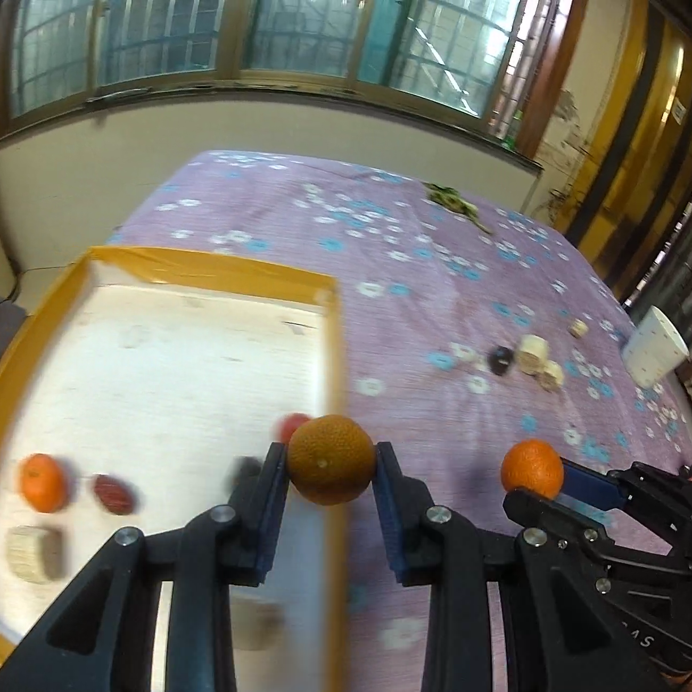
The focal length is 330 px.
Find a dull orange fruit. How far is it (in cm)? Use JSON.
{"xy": [329, 450], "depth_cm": 10.4}
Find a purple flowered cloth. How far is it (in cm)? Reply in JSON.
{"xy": [435, 291], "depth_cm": 34.0}
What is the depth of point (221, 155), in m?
0.52
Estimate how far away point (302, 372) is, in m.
0.24
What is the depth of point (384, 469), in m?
0.10
